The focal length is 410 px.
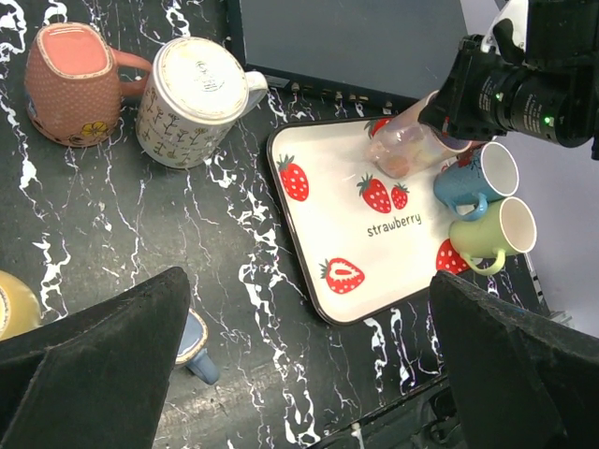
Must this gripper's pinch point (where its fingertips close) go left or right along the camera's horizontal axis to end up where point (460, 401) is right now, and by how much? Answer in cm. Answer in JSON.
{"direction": "right", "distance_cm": 4.4}

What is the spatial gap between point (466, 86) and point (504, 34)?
5.5cm

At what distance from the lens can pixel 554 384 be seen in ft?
0.231

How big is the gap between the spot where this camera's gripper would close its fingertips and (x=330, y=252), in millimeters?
372

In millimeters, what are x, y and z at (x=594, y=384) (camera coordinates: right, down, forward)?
(46, 25, 60)

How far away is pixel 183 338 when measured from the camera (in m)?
0.328

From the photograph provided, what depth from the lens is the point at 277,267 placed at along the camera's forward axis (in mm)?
482

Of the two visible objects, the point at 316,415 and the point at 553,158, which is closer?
the point at 316,415

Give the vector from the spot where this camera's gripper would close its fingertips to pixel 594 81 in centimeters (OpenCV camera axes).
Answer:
(21.1, -12.3, 13.4)

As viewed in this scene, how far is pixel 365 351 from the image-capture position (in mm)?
512

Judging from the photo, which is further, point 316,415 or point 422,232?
point 422,232

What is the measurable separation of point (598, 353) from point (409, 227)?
536 millimetres

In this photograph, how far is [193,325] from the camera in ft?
1.098

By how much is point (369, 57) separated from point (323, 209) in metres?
0.236

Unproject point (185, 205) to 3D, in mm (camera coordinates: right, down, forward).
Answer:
(-124, -21, 448)

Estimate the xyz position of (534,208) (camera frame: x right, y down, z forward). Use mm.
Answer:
(452, -31, 755)

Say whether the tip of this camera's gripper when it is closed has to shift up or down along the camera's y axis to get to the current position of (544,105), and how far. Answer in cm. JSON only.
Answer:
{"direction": "up", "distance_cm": 11.6}

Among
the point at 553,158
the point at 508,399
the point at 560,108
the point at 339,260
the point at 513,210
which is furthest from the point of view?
the point at 553,158

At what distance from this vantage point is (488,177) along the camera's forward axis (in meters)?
0.575

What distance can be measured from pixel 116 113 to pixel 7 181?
11.5cm

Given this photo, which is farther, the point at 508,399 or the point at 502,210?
the point at 502,210

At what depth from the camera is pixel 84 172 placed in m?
0.408

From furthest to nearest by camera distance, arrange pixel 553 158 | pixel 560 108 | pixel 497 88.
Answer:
1. pixel 553 158
2. pixel 497 88
3. pixel 560 108

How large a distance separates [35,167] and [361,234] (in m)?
0.377

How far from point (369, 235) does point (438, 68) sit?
0.315 m

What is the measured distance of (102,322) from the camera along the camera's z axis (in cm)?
9.4

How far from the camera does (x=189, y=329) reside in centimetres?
33.2
